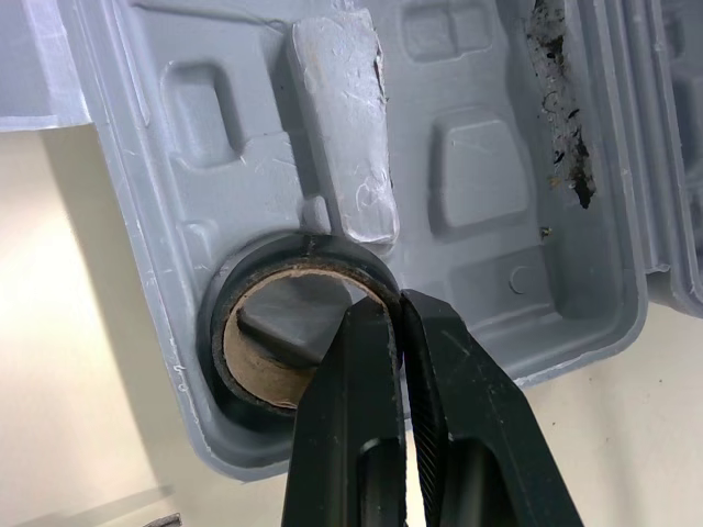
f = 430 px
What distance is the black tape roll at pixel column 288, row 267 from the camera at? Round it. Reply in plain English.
About 9 cm from the camera.
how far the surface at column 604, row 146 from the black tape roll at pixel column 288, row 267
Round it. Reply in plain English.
approx 8 cm
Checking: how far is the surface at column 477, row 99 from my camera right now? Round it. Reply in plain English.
11 cm.
